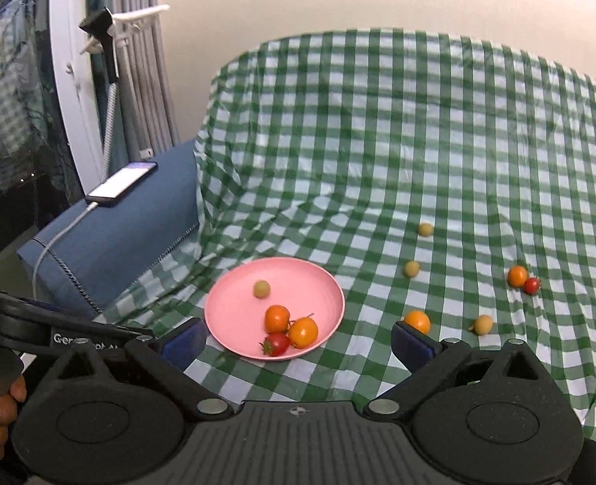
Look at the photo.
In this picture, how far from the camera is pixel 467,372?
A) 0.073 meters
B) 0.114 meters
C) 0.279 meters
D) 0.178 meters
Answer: A
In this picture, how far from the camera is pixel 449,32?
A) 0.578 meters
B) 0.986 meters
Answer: A
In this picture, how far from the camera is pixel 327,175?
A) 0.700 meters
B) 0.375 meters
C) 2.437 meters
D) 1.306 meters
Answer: A
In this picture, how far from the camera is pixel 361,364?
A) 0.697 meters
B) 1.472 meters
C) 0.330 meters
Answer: C
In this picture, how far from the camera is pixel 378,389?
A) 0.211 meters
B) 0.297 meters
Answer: B
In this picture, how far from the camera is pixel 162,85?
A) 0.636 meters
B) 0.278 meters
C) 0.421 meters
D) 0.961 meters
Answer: D
